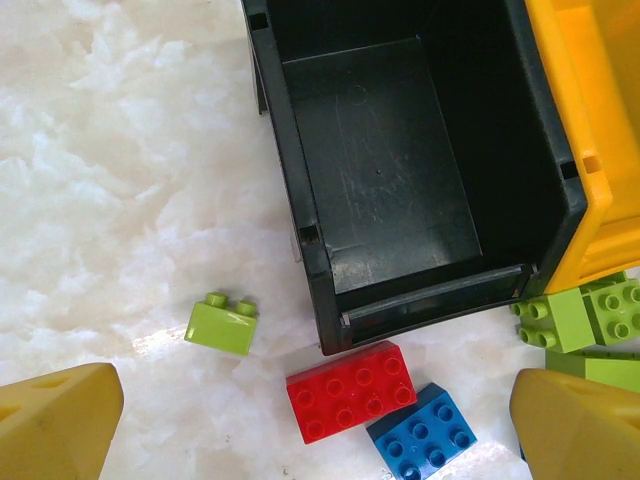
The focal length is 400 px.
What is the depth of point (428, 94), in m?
0.242
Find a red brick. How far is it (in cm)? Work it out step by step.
Pixel: (350, 391)
Edge pixels: (294, 412), (407, 369)
Apparent span = √((407 - 294)² + (412 - 369)²) = 121 px
Actual span ≈ 6.4 cm
Depth = focal length × actual span / apparent span = 400 × 6.4 / 121 = 21.2 cm
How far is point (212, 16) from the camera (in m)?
0.239
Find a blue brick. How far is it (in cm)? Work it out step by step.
Pixel: (422, 433)
Edge pixels: (385, 461), (458, 410)
Apparent span = √((458 - 385)² + (461 - 410)²) = 89 px
Actual span ≈ 4.6 cm
Depth = focal length × actual span / apparent span = 400 × 4.6 / 89 = 20.7 cm
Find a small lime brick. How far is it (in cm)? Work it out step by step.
Pixel: (222, 324)
Edge pixels: (192, 314), (254, 331)
Apparent span = √((254 - 192)² + (331 - 314)²) = 64 px
Actual span ≈ 3.1 cm
Depth = focal length × actual span / apparent span = 400 × 3.1 / 64 = 19.4 cm
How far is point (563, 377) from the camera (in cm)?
8.4
